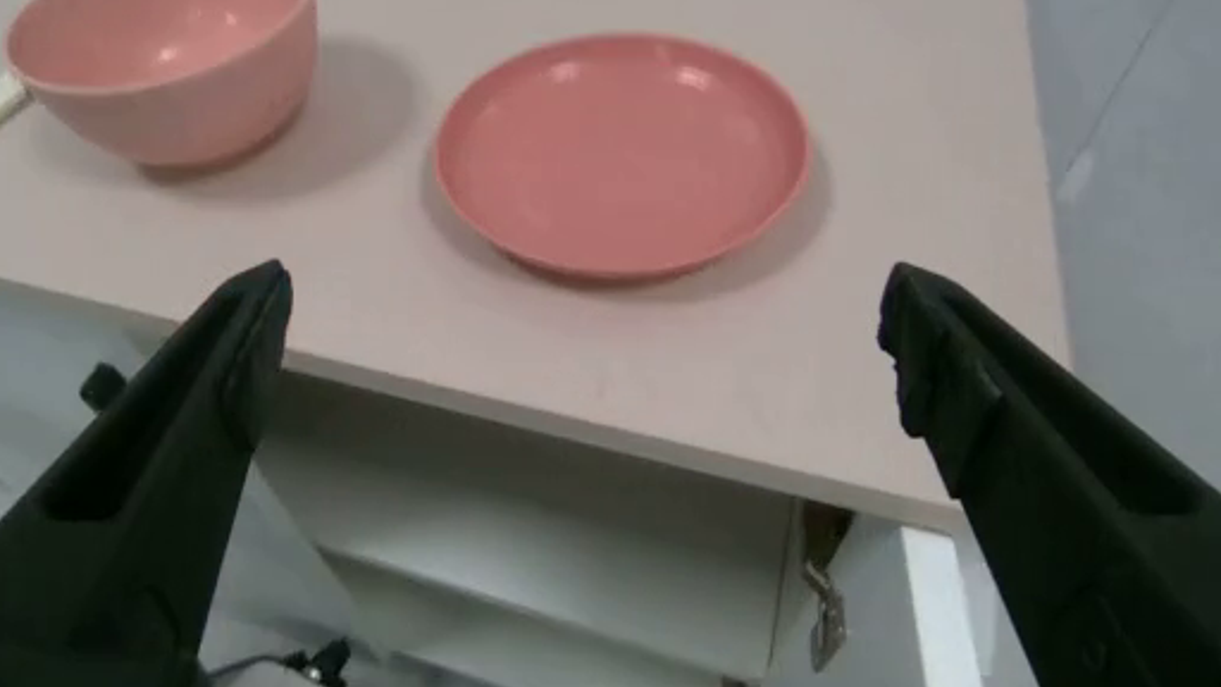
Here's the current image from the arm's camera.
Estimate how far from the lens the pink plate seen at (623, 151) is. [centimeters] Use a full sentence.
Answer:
The camera sees the pink plate seen at (623, 151) at a depth of 37.6 centimeters.
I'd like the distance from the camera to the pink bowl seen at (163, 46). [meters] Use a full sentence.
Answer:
Measured from the camera, the pink bowl seen at (163, 46) is 0.434 meters away.
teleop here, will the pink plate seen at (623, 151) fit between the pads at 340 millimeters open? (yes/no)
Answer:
Yes
